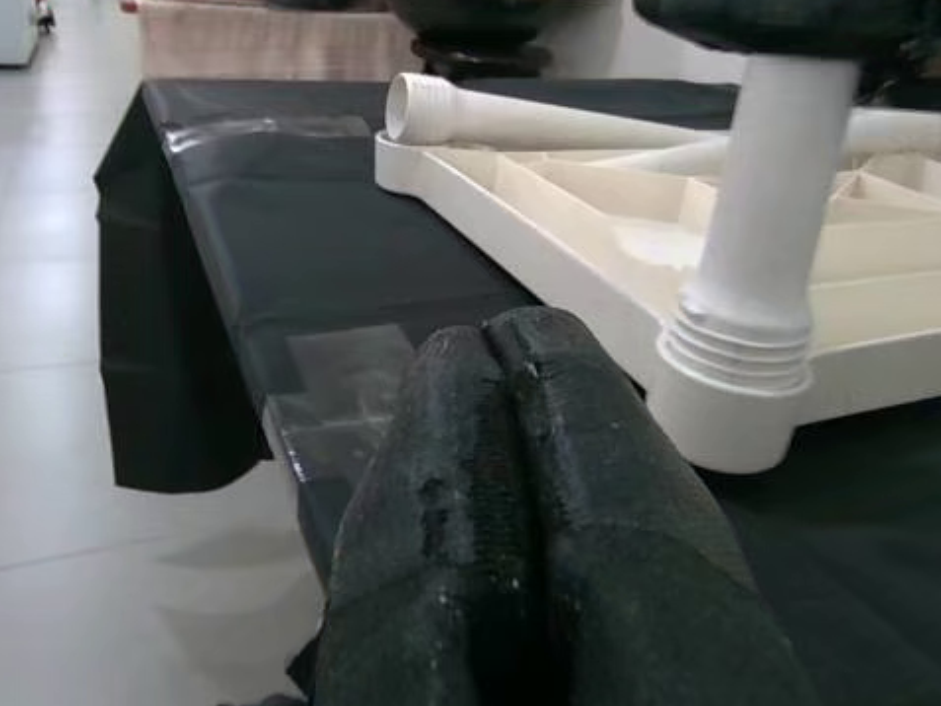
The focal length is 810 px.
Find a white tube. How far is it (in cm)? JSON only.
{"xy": [431, 113], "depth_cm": 54.9}
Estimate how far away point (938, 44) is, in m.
0.25
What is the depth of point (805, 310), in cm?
28.6
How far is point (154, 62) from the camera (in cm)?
144.5
